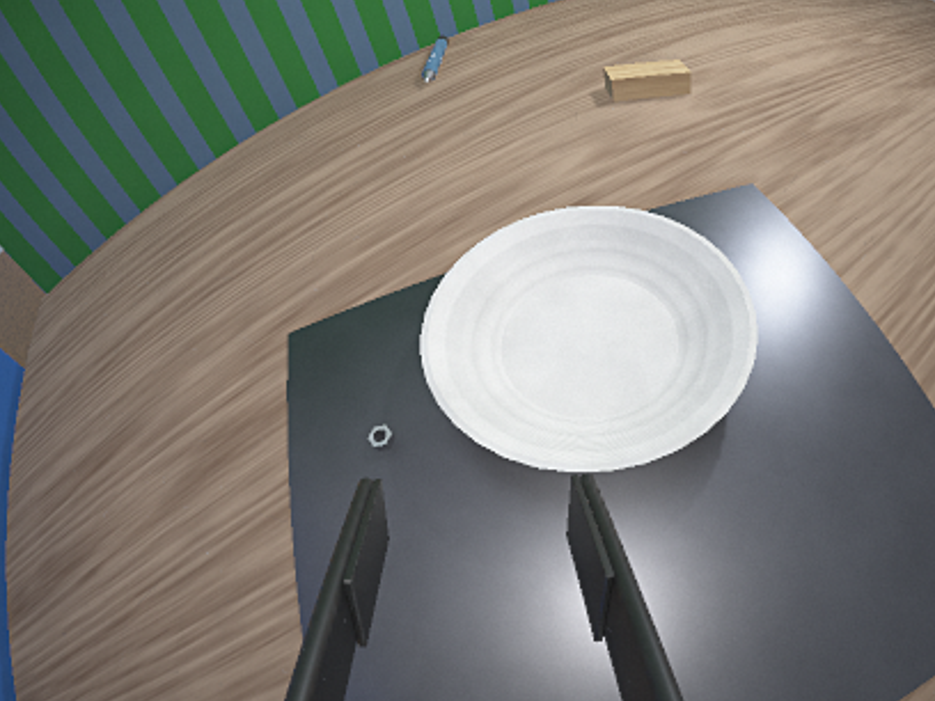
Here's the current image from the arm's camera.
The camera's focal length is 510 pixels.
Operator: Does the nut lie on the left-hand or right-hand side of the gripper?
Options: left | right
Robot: left
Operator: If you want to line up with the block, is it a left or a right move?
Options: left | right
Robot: right
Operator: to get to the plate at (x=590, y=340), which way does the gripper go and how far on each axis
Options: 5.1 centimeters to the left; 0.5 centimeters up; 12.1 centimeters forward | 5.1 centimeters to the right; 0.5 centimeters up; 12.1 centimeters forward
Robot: 5.1 centimeters to the right; 0.5 centimeters up; 12.1 centimeters forward
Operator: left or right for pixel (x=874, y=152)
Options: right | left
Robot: right
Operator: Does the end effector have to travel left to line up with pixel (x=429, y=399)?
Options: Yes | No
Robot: Yes
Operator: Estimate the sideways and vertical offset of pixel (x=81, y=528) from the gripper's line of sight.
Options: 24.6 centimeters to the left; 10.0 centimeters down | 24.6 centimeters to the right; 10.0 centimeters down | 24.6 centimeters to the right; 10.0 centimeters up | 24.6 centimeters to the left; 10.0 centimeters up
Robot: 24.6 centimeters to the left; 10.0 centimeters down
